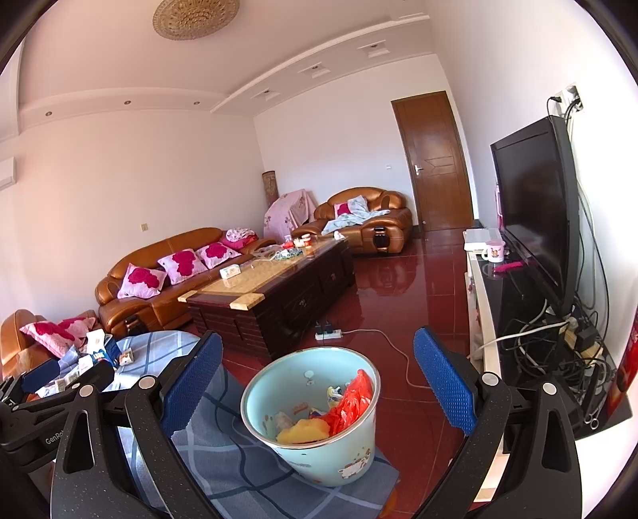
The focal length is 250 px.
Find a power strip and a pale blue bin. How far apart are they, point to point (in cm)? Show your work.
Power strip: at (335, 334), depth ≈ 149.2 cm
Pale blue bin: at (293, 384), depth ≈ 43.9 cm
Difference across the image ≈ 26.7 cm
Depth difference = 149.2 - 43.9 = 105.3 cm
Distance = sqrt(difference across the image^2 + depth difference^2) = sqrt(26.7^2 + 105.3^2) = 108.6 cm
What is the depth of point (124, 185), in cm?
231.2
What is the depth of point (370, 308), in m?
1.760
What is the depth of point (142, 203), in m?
2.548
